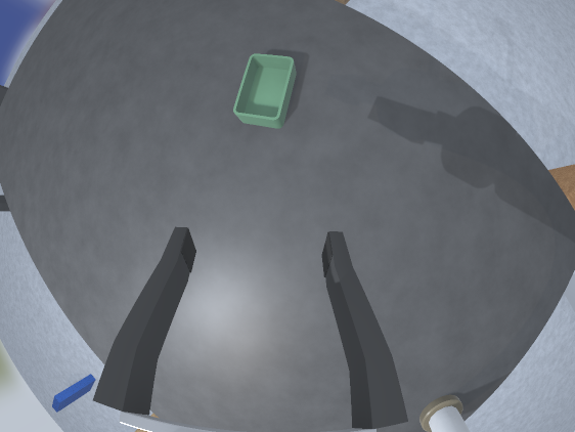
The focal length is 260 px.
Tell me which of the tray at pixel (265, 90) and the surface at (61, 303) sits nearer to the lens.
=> the tray at pixel (265, 90)
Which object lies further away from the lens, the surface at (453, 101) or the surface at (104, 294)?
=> the surface at (104, 294)
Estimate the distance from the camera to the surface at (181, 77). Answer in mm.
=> 415 mm
